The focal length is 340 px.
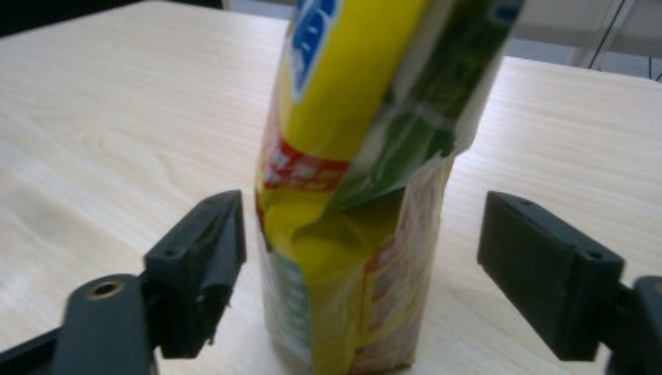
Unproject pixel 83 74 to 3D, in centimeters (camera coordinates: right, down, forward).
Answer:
(-28.5, -13.1, 38.9)

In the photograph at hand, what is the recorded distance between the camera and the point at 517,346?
0.496ft

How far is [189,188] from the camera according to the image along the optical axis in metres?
0.237

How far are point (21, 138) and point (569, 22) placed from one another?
1.326m

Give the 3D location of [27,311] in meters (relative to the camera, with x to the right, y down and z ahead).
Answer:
(-0.152, 0.063, 0.170)

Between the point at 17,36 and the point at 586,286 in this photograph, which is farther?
the point at 17,36

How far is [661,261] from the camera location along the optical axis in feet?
0.602

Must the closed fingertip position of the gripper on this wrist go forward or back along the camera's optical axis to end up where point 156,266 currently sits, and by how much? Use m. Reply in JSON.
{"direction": "back", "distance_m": 0.048}

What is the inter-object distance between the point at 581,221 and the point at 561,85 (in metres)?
0.200

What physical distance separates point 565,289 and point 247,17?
0.579 m

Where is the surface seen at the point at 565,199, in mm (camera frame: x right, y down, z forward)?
(154, 8, 220)

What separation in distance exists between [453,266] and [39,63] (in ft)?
1.724

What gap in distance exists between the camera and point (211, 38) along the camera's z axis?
470 millimetres

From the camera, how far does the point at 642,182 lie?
0.758ft

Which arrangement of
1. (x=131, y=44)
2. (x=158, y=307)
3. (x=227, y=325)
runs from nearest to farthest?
(x=158, y=307)
(x=227, y=325)
(x=131, y=44)

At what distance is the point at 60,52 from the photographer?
0.444m

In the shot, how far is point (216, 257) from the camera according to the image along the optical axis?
0.077 metres

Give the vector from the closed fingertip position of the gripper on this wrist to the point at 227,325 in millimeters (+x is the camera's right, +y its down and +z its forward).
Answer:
(-58, 59, 49)

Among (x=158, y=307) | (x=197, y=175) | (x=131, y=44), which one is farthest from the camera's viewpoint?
(x=131, y=44)

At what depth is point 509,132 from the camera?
0.279m

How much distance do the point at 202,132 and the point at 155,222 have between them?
0.342 ft

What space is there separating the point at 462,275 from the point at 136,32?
55.1 centimetres

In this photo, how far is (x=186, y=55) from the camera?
42.4 cm

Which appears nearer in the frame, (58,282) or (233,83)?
(58,282)

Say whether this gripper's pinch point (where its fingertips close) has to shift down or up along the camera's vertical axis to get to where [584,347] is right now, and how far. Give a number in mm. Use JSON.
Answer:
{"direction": "down", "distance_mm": 26}

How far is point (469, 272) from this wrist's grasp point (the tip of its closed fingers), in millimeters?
102

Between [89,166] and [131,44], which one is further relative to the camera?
[131,44]
